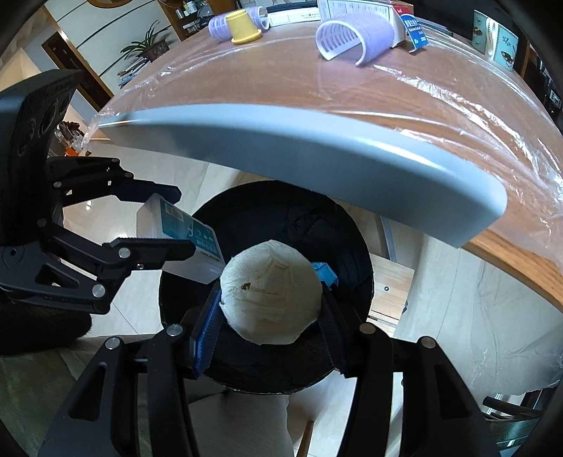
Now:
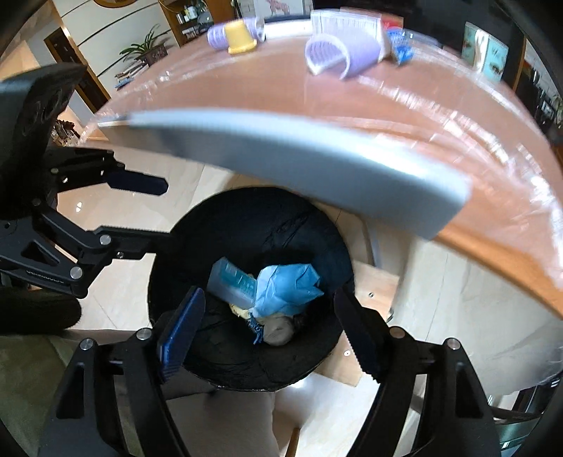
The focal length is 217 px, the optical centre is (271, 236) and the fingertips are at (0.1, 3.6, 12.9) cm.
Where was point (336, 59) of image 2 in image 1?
[350, 44]
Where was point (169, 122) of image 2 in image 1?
[173, 119]
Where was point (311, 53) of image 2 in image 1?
[322, 39]
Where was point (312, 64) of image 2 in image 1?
[324, 50]
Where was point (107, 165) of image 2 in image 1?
[114, 176]
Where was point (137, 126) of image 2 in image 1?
[139, 124]
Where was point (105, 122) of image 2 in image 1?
[106, 122]
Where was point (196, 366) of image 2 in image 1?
[214, 368]
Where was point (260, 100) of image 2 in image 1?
[269, 91]
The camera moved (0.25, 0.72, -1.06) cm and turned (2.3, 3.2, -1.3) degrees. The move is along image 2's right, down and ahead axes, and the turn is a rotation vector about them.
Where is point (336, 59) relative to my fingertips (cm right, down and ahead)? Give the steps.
Match in image 1: (350, 44)
Lens distortion: too large to triangulate
Depth by eye ~ 13.2 cm
Right of the camera ~ 5.5 cm
Down from the camera ~ -15.0 cm
From the fingertips = (right, down, depth) - fingertips = (5.5, -15.0, 13.2) - (0.1, 3.6, 12.9) = (5.4, -18.6, 0.3) cm
Between the fingers? no
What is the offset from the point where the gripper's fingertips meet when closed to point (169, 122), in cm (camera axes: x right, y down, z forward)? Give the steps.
Match in image 1: (173, 119)
Lens distortion: too large to triangulate
Depth by eye ~ 11.1 cm
Right of the camera ~ -6.4 cm
Down from the camera ~ -7.1 cm
From the fingertips = (right, down, depth) - fingertips = (-6.4, -7.1, 11.1) - (0.1, 3.6, 12.9) = (-6.5, -10.7, -1.8) cm
Between the fingers? no
